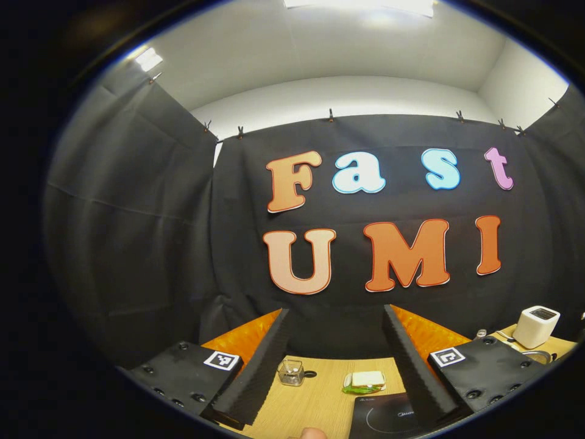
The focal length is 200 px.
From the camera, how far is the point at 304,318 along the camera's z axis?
28.55 inches

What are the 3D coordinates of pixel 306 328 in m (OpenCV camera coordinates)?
(0.036, 0.526, 0.713)

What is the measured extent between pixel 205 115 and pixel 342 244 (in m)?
3.009

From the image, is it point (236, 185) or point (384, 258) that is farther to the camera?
point (236, 185)

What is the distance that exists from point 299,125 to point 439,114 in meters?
0.931

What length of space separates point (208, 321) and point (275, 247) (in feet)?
1.652

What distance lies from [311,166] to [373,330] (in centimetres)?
88.4

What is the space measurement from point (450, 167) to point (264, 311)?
3.840 feet

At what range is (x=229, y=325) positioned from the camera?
795 millimetres

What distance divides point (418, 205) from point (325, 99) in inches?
76.38

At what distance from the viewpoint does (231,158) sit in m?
1.059

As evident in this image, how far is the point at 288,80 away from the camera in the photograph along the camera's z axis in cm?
211.6

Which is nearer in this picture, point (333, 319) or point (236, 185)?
point (333, 319)

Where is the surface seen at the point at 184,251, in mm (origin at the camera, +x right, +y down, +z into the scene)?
(-467, 147, 729)

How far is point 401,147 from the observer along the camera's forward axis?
30.87 inches

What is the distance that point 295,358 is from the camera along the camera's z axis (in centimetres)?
60.8

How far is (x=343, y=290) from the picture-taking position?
697 millimetres

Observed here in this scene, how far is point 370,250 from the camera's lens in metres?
0.702

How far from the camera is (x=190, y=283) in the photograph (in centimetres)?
70.1

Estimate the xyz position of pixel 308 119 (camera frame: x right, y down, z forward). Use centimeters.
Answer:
(7.3, -71.6, 108.7)
